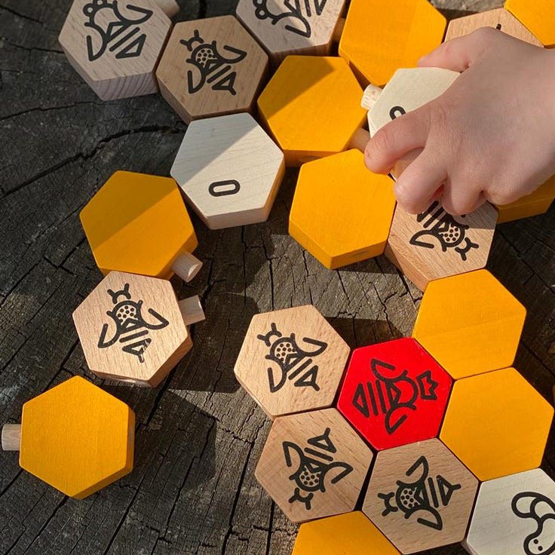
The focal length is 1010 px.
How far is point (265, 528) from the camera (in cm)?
44.3
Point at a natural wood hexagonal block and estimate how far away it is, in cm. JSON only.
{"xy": [134, 327], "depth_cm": 44.4}
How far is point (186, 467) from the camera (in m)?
0.449
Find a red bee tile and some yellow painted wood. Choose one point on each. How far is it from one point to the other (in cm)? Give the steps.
Red bee tile: pixel (394, 394), depth ≈ 44.0 cm
Yellow painted wood: pixel (76, 437), depth ≈ 43.8 cm
Difference in the image plane ≈ 13.9 cm
Depth difference = 44.0 - 43.8 = 0.2 cm
Straight-line distance = √(difference in the image plane² + depth difference²) = √(13.9² + 0.2²) = 13.9 cm
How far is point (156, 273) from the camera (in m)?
0.453
